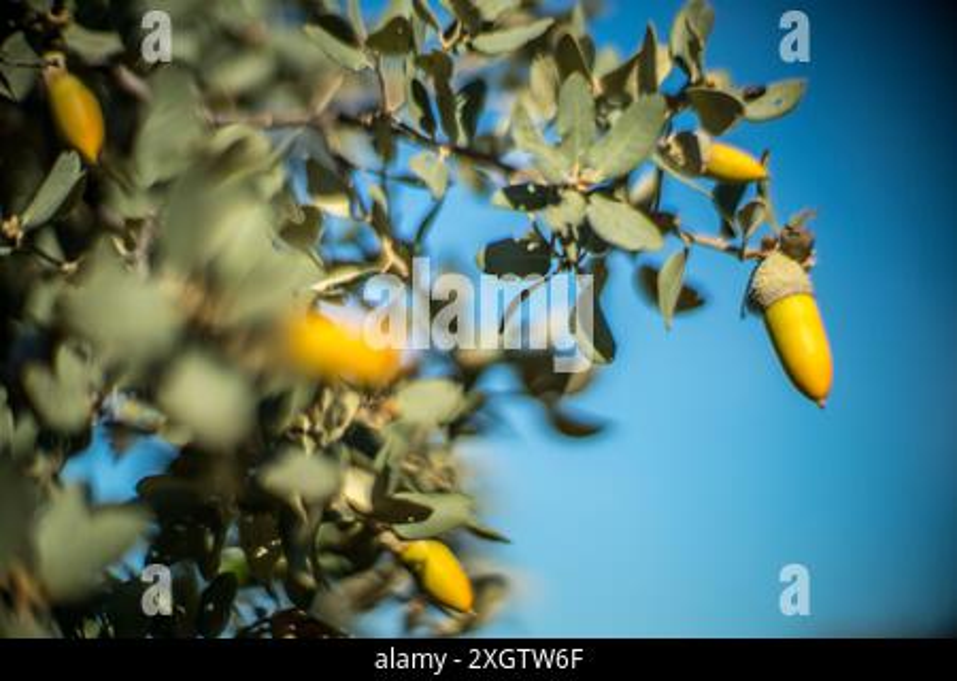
the dark green leaf at (511, 37) z-depth - 0.296 meters
distance camera to the yellow acorn at (794, 324) - 0.286 meters
the acorn cap at (779, 281) depth from viewpoint - 0.287 meters
camera range to the spot at pixel (183, 222) - 0.194 meters
range to the spot at pixel (571, 207) - 0.288 meters
straight-line distance the yellow acorn at (794, 324) to the acorn cap at (779, 281) - 0.010 meters
